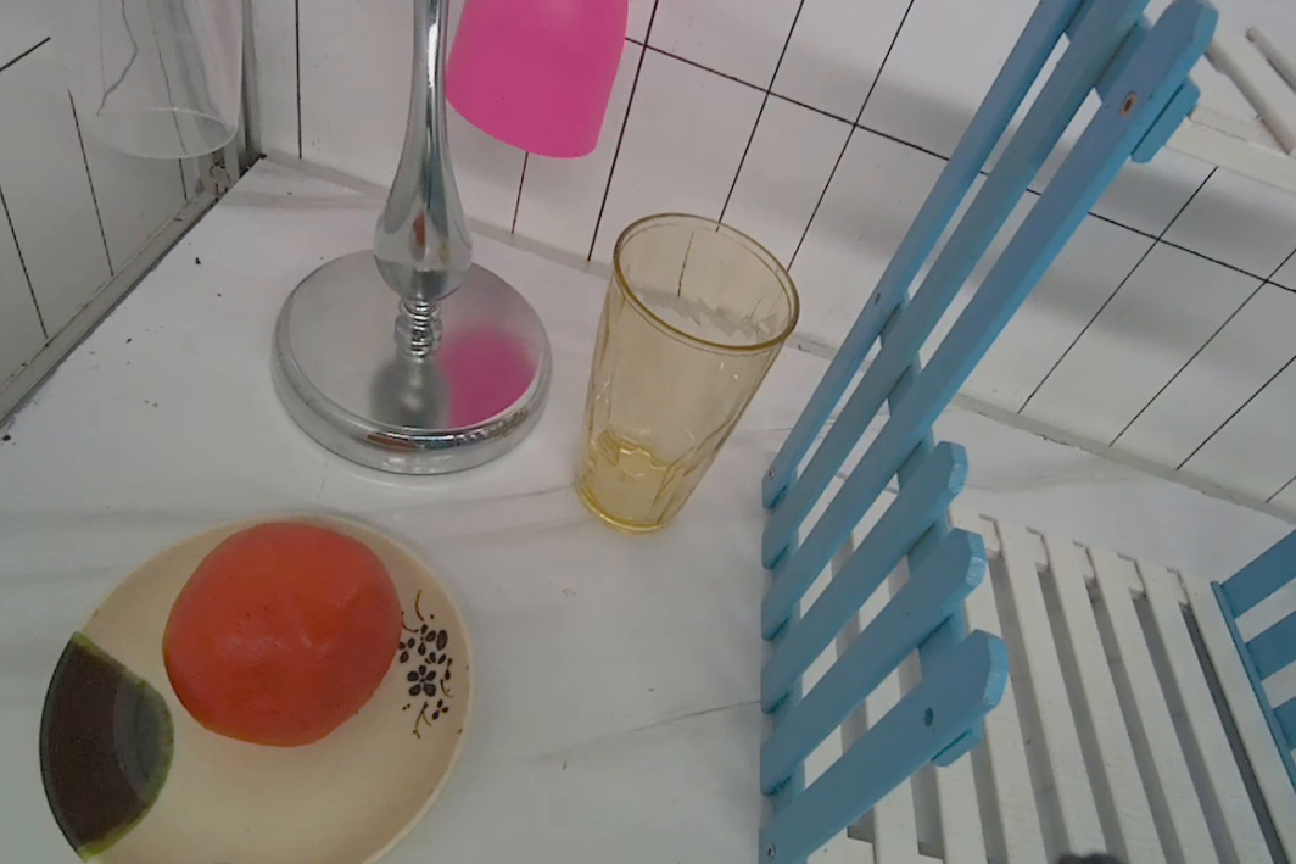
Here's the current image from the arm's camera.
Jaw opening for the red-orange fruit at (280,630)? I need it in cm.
around 7.6 cm
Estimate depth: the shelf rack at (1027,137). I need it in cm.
around 27.5 cm
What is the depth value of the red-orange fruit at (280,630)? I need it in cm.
around 28.1 cm
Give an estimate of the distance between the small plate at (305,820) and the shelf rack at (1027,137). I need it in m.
around 0.341 m
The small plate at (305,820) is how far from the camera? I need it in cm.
around 30.2 cm
